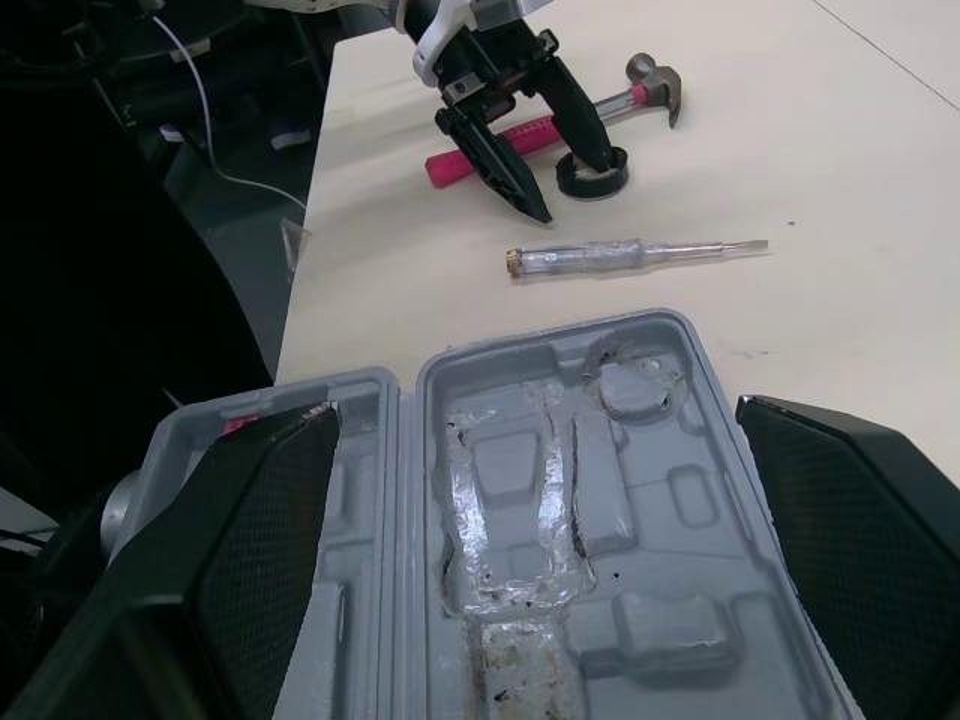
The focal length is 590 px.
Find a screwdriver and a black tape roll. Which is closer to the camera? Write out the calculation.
Screwdriver: at (594, 255), depth: about 30.2 cm
Black tape roll: at (585, 188), depth: about 34.1 cm
Comparison: 30.2 < 34.1
Answer: screwdriver
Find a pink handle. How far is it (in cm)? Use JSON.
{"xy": [537, 134], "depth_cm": 37.8}
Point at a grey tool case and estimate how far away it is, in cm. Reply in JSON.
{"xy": [548, 543], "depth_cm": 21.0}
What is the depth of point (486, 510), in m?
0.223
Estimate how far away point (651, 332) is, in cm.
25.2
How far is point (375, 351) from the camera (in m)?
0.301
